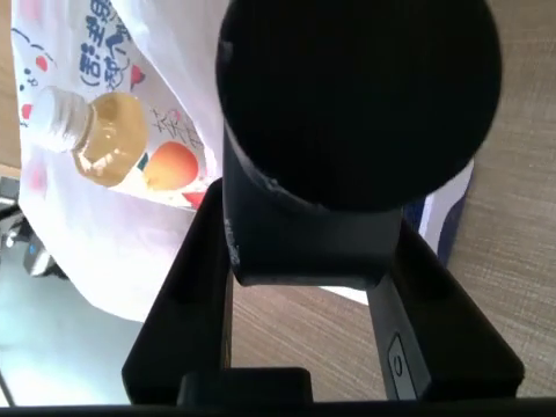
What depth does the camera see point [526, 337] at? 8.4 in
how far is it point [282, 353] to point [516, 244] 7.1 in
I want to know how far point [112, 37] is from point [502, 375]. 14.4 in
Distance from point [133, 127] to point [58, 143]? 1.8 in
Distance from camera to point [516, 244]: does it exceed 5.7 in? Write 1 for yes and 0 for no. 1
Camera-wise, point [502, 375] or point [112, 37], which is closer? point [502, 375]
